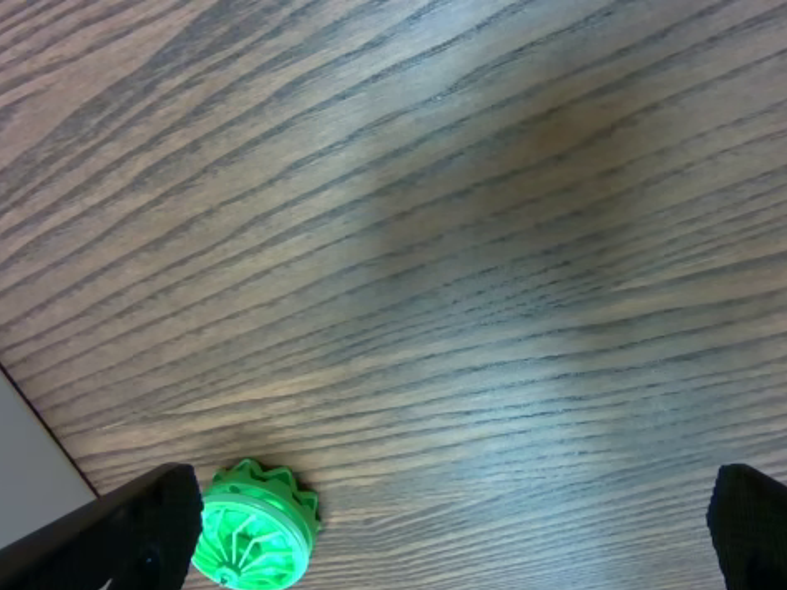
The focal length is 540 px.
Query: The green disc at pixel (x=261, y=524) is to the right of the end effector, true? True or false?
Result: False
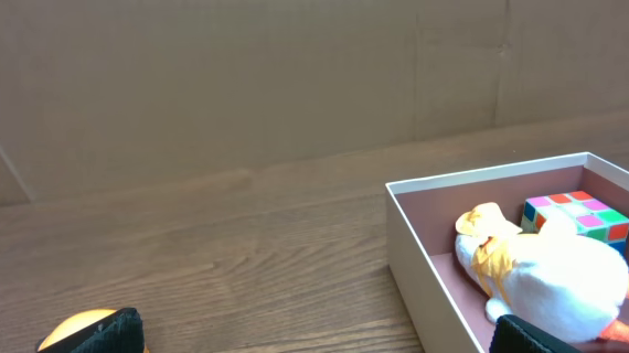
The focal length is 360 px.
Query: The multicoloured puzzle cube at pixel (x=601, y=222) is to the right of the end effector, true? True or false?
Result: True
